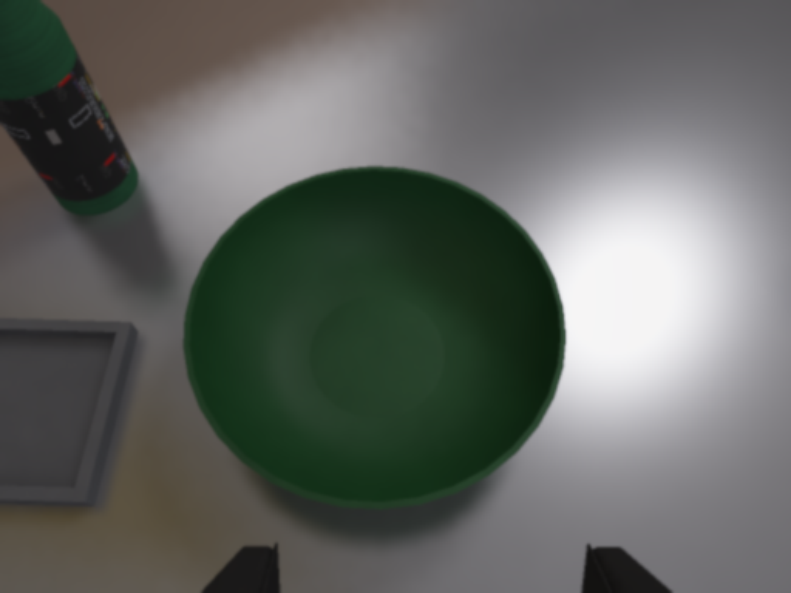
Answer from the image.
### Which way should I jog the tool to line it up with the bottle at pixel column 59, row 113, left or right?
left

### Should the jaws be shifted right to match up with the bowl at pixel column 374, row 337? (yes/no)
No

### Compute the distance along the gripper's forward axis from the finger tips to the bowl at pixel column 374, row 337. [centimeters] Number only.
22.3

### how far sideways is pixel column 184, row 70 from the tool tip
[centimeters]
left by 16.0

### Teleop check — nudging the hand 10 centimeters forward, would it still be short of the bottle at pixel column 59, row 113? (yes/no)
Yes

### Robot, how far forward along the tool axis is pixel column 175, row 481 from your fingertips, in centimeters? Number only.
16.8

